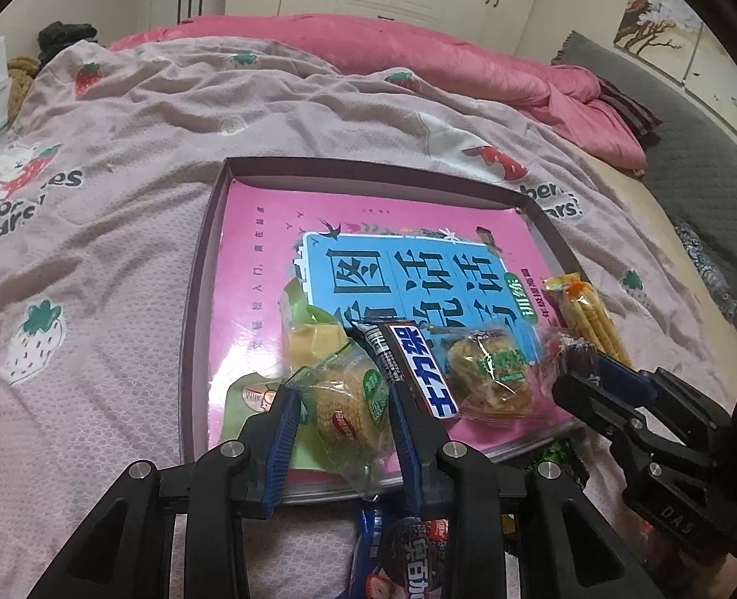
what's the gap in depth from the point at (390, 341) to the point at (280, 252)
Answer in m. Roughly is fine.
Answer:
0.04 meters
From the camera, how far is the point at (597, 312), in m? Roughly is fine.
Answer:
0.18 meters
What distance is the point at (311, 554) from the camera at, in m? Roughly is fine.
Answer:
0.11 meters
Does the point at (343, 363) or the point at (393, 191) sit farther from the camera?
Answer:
the point at (393, 191)
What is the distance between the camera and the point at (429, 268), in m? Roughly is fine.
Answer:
0.23 meters
